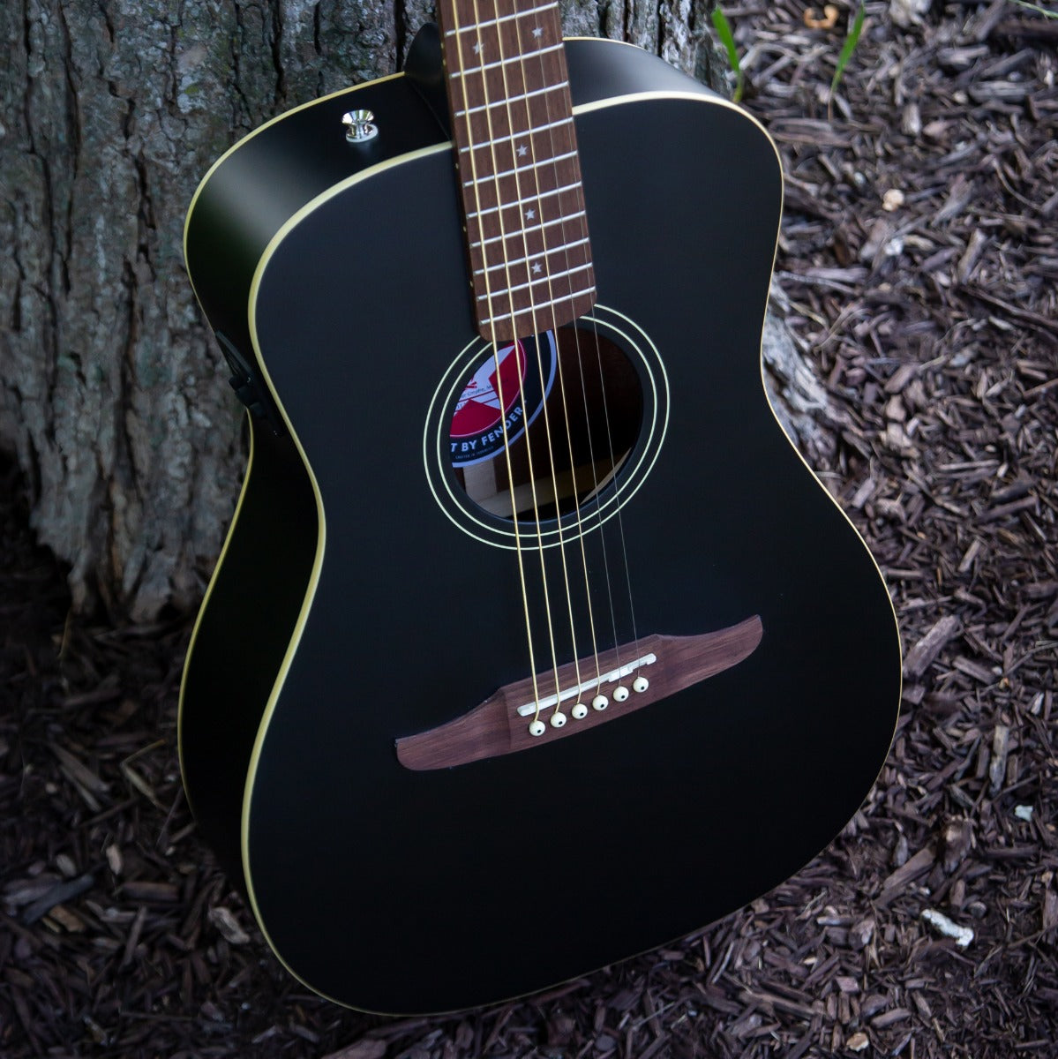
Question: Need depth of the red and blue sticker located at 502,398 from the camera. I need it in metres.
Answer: Roughly 0.932 m from the viewpoint.

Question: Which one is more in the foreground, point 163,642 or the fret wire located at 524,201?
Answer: I'd say the fret wire located at 524,201.

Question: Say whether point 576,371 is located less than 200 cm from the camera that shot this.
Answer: yes

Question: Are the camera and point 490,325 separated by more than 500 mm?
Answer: yes

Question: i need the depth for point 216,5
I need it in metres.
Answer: 0.982 m or so.

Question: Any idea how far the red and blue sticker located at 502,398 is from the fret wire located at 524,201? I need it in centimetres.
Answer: My estimate is 11.7 cm.

